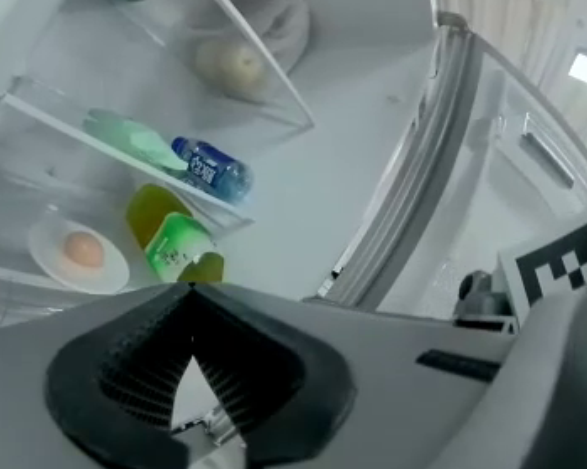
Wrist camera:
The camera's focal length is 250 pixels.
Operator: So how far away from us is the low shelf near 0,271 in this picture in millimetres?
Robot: 145 mm
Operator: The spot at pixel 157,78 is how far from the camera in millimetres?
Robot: 390 mm
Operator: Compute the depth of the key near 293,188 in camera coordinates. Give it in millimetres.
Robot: no key in view
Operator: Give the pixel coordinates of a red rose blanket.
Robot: not in this picture
